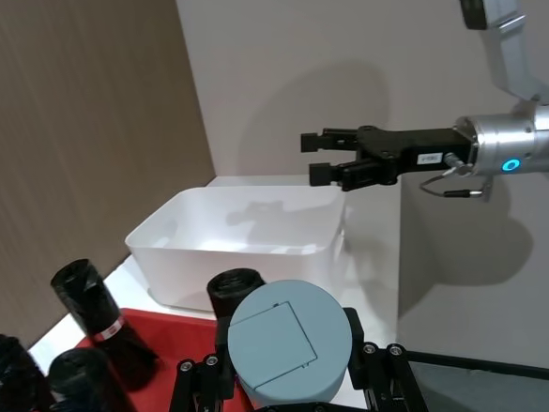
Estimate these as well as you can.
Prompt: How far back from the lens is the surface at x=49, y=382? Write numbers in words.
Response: Ten inches.

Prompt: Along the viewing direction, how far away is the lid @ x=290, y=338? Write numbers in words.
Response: Six inches.

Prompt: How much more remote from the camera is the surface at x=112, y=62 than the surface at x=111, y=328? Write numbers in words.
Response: Eleven inches.

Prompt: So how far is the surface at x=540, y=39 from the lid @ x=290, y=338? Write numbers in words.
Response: Thirty-three inches.

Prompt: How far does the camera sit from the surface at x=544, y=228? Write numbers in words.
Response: Thirty-five inches.

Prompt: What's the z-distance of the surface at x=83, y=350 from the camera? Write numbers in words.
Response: Ten inches.

